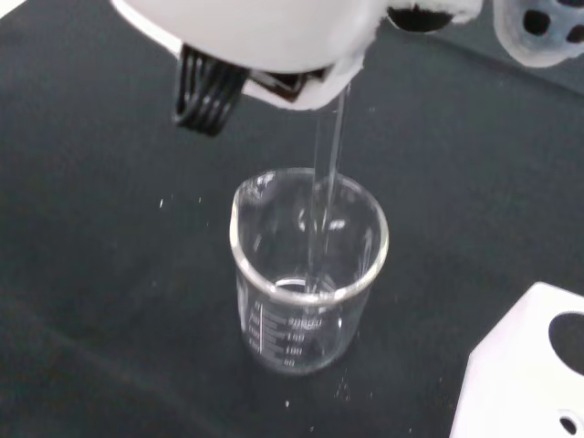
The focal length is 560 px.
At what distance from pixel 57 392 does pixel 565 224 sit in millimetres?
316

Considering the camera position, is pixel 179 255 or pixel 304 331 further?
pixel 179 255

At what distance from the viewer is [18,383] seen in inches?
11.34

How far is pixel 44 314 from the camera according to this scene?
31.0 cm

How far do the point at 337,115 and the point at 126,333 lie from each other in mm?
210

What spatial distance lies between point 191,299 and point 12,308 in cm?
9.7

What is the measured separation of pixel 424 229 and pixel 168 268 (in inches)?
6.34

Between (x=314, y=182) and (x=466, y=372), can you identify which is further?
(x=466, y=372)

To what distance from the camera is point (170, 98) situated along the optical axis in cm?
41.1

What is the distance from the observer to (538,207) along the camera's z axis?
14.55 inches

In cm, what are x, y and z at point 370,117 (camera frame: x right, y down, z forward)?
(5.5, -7.5, 40.9)

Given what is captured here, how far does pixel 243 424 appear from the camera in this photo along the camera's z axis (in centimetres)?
28.2

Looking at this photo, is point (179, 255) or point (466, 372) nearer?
point (466, 372)

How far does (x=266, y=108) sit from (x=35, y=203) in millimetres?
169

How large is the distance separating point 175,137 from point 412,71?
0.631ft

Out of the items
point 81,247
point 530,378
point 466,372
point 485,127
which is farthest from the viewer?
point 485,127

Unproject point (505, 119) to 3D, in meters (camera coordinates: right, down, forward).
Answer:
(0.156, -0.074, 0.414)

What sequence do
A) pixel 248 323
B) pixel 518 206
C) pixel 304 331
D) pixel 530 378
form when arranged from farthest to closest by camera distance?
pixel 518 206 > pixel 248 323 > pixel 304 331 > pixel 530 378

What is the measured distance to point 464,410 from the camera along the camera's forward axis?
10.89 inches

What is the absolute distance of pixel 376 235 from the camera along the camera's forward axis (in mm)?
239

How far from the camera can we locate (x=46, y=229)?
13.43 inches

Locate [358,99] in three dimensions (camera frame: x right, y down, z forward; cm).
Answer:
(4.8, -9.0, 41.9)

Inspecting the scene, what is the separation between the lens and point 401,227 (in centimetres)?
35.5
